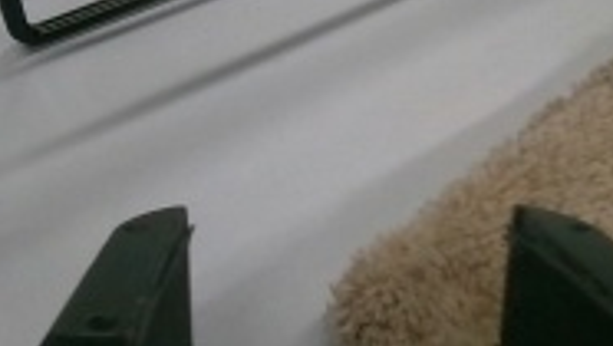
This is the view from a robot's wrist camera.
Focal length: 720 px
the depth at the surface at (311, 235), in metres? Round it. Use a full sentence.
From the lens, the surface at (311, 235) is about 0.14 metres away.

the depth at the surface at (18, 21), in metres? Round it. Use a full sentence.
From the lens, the surface at (18, 21) is about 0.14 metres away.

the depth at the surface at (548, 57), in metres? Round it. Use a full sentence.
From the lens, the surface at (548, 57) is about 0.18 metres away.

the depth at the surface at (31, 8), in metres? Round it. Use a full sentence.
From the lens, the surface at (31, 8) is about 0.16 metres away.

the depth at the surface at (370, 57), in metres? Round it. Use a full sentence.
From the lens, the surface at (370, 57) is about 0.17 metres away.

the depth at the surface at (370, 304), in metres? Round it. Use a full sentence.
From the lens, the surface at (370, 304) is about 0.13 metres away.

